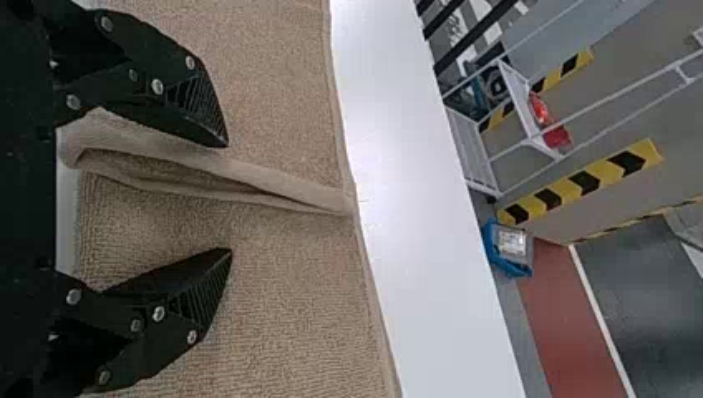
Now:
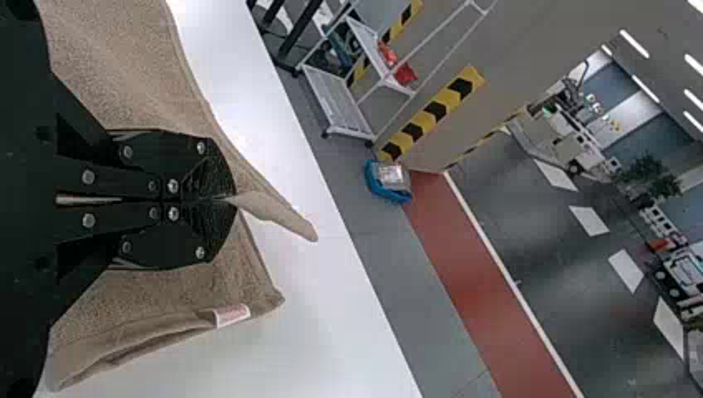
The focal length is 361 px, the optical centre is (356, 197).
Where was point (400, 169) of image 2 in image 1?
[523, 240]
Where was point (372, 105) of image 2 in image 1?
[507, 162]
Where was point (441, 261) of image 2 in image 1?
[552, 358]
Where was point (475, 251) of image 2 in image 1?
[594, 352]
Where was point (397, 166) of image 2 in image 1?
[520, 235]
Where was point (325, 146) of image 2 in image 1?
hidden
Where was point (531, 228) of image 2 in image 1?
[670, 334]
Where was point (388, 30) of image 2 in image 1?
[542, 80]
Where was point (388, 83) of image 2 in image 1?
[535, 144]
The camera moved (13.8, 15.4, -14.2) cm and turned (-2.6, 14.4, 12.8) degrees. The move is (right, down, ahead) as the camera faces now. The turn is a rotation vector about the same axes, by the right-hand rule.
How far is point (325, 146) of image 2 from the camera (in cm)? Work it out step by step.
Match in image 1: hidden, so can't triangulate
Estimated depth ≈ 206.3 cm
